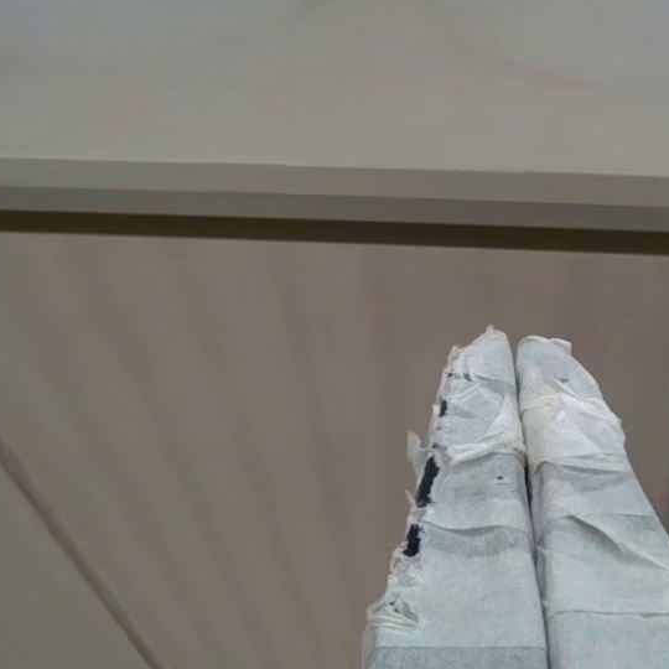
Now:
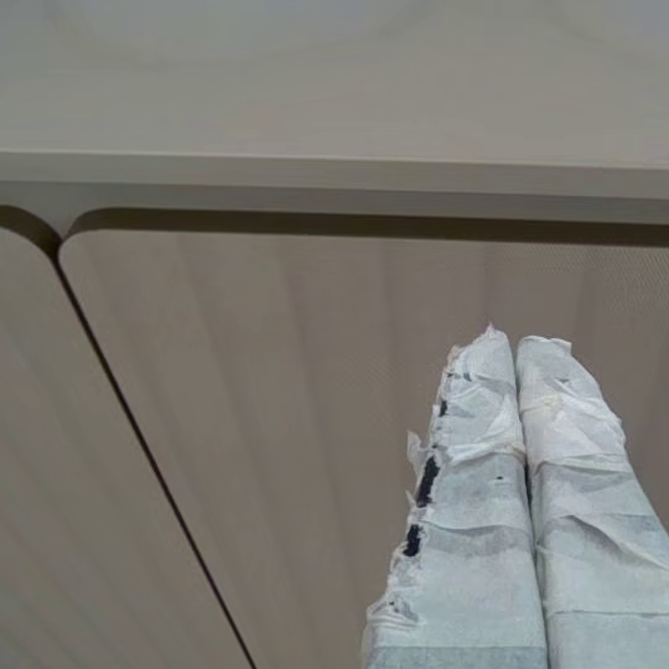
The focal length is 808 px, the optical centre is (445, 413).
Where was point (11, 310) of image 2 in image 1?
out of view
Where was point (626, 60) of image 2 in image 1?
[423, 63]
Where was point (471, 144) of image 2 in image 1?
[244, 146]
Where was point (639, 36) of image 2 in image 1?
[443, 39]
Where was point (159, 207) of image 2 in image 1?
out of view
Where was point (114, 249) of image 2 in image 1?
out of view
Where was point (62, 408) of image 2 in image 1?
out of view
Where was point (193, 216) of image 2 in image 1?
out of view
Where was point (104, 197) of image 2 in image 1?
out of view
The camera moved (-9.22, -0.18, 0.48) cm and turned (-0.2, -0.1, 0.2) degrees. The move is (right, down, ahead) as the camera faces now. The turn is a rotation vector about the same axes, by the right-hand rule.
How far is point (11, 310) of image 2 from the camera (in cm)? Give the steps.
In image 1: out of view, so can't triangulate
Depth: about 37.9 cm
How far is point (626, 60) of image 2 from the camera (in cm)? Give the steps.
In image 1: (423, 63)
Lens distortion: small
With the camera's turn undone = (423, 63) rotated by (0.2, 0.1, -0.2) degrees = (423, 60)
Shift in x = 423 - 626 = -203 px
Pixels from centre = 423 - 445 = -22 px
Depth = (focal length * move right - pixels from centre * move ahead) / shift = (808 * (-9.22) - (-22) * 0.48) / (-203) = (-7449.76 - (-10.56)) / (-203) = -7439.2 / (-203) = 36.6 cm
